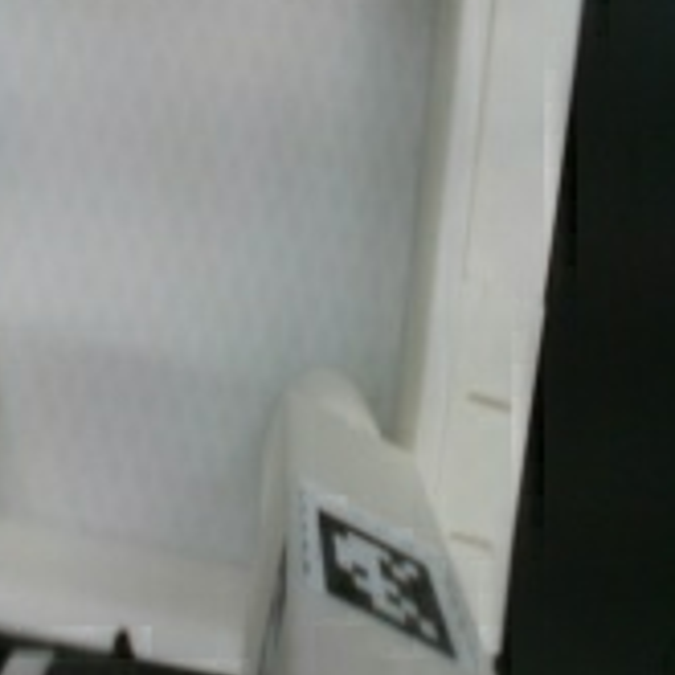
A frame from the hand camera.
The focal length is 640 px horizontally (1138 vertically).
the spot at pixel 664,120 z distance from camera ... 18.1 cm
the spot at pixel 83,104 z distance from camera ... 16.4 cm
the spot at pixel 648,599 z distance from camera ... 19.4 cm
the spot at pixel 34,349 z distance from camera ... 16.8 cm
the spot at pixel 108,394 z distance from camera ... 17.0 cm
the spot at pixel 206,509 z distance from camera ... 17.6 cm
